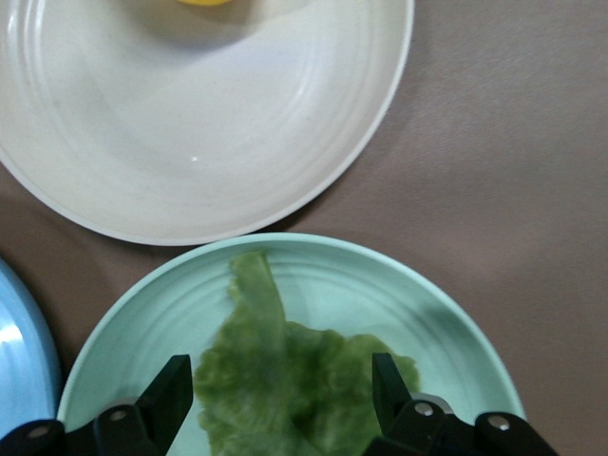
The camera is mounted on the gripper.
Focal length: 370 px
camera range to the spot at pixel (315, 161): 15 cm.
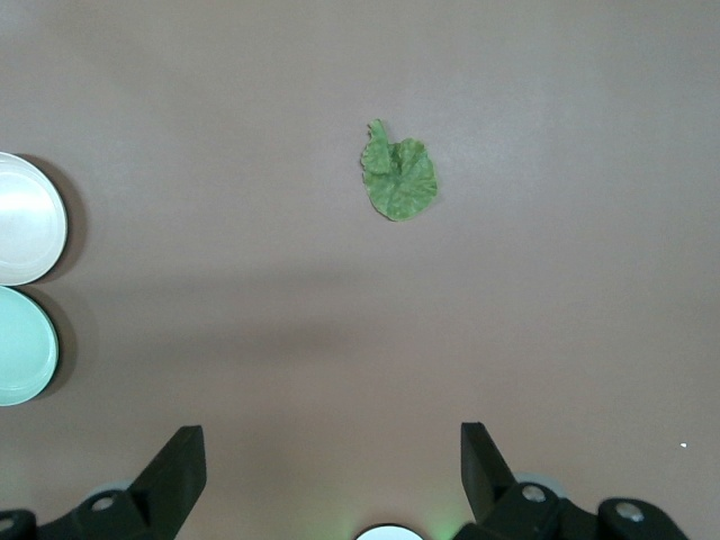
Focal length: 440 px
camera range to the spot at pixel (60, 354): 70 cm.
